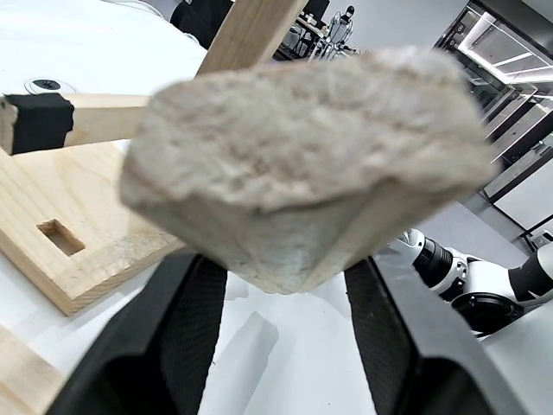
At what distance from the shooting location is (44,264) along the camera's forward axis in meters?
0.18

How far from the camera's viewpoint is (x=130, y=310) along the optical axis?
0.06 metres

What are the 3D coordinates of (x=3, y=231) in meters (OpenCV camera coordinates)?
(-0.197, 0.003, 0.183)

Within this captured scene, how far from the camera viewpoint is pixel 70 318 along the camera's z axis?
182mm

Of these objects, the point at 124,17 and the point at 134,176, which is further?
the point at 124,17

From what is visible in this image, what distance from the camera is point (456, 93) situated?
0.139ft

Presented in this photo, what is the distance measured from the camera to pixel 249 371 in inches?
8.80

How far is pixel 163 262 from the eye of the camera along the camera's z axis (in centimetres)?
7.0

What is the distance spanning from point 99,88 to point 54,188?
0.25 meters

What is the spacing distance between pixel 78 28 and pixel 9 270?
53.6 cm

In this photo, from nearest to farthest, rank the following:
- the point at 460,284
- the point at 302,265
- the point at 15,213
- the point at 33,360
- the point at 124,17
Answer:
the point at 302,265, the point at 33,360, the point at 15,213, the point at 460,284, the point at 124,17

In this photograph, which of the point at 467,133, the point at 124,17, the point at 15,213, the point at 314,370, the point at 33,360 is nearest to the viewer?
the point at 467,133

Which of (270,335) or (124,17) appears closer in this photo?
(270,335)

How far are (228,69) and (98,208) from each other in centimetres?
15.7

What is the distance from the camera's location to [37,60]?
1.181ft

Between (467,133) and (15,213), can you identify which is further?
(15,213)

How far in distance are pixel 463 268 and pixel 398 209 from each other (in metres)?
0.34

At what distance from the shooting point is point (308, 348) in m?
0.27

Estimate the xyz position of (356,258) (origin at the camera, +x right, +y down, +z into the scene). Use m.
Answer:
(0.020, 0.009, 0.070)

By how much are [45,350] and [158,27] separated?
83.0 centimetres

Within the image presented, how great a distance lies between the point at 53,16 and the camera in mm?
468

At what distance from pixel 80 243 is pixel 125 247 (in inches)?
1.18

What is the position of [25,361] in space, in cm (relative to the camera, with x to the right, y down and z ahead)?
(-15.3, 8.1, 15.3)
